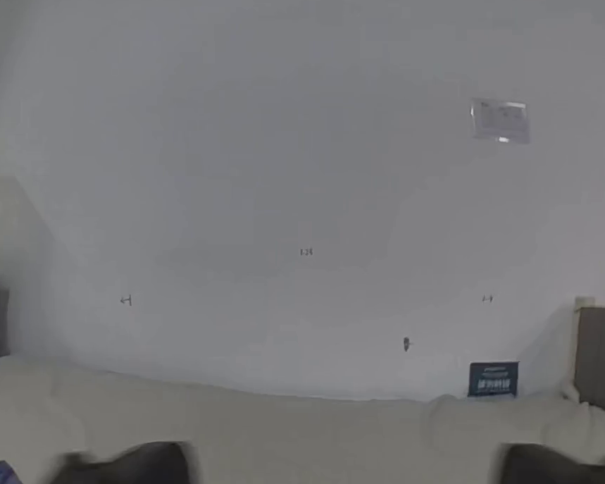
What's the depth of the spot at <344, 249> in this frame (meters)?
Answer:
1.29 meters
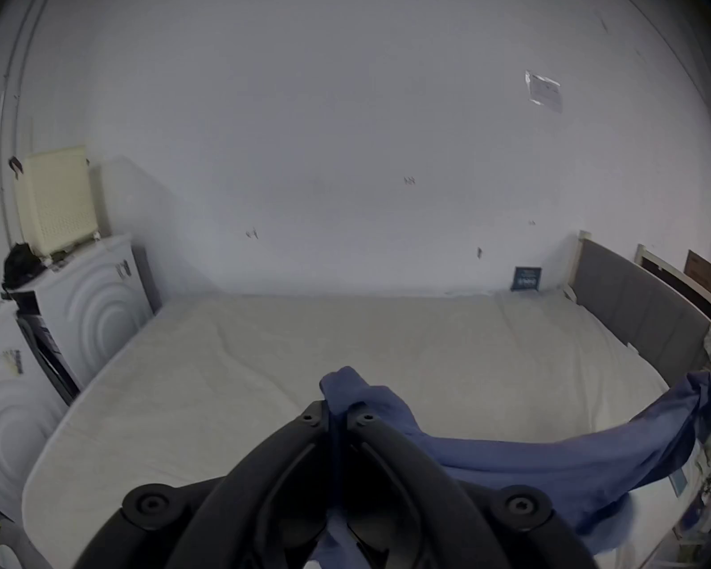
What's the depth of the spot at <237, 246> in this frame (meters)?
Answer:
1.01 meters
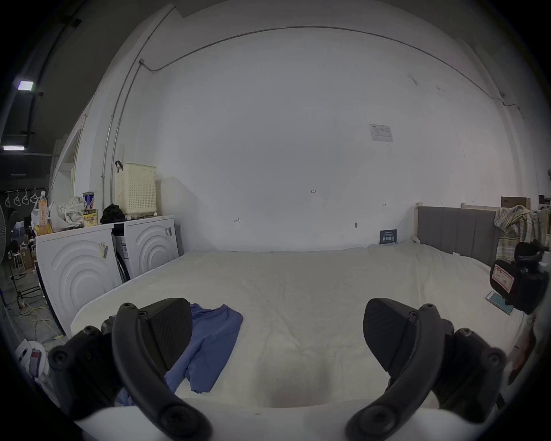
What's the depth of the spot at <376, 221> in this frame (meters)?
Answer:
1.20 meters
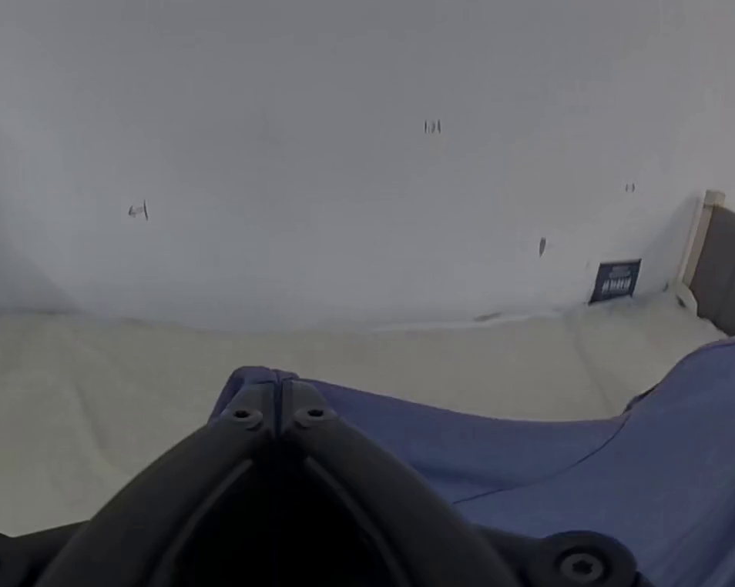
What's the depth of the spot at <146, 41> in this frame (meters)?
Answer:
0.69 meters
